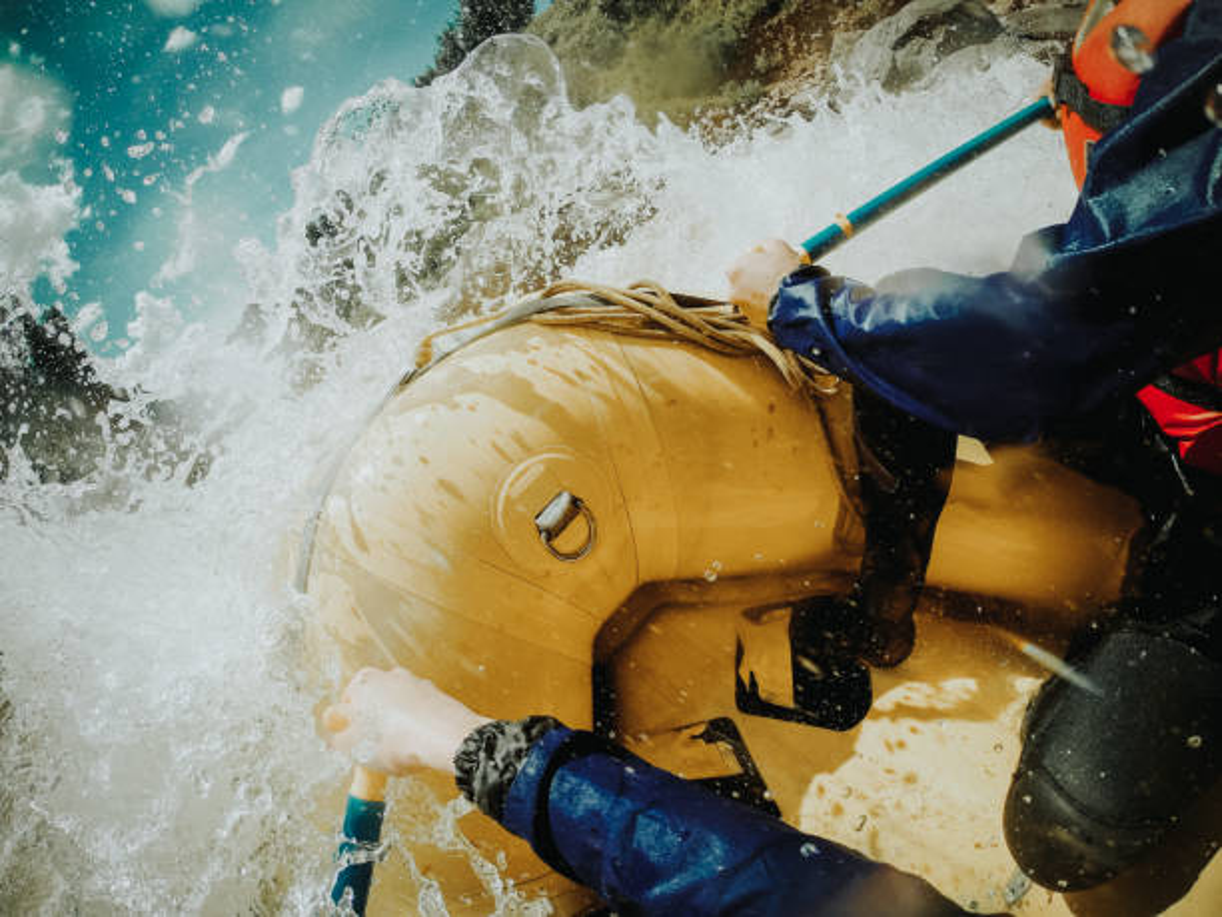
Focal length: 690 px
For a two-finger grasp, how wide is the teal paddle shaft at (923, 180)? Approx. 3.2 centimeters.
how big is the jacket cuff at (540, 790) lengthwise Approx. 11.9 centimeters.
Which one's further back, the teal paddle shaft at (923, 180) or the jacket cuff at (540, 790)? The teal paddle shaft.
